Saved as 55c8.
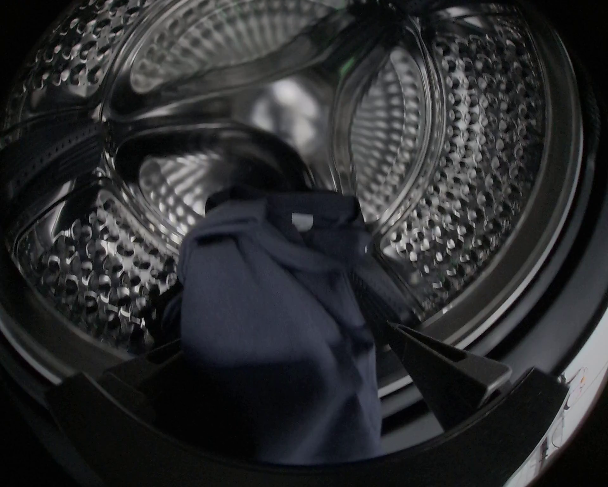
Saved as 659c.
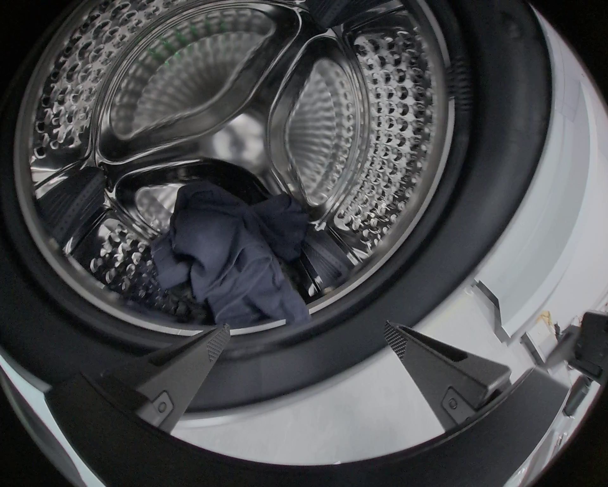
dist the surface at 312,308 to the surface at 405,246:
0.115 m
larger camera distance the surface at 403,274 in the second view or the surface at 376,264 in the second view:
the surface at 376,264 in the second view
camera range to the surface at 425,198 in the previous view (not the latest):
0.239 m
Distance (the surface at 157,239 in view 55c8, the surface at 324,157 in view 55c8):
0.257 m
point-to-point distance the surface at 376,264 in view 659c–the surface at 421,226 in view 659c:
0.062 m
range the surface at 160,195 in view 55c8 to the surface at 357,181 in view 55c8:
0.275 m
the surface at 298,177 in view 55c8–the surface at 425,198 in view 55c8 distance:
0.222 m
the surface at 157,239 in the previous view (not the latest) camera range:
0.191 m
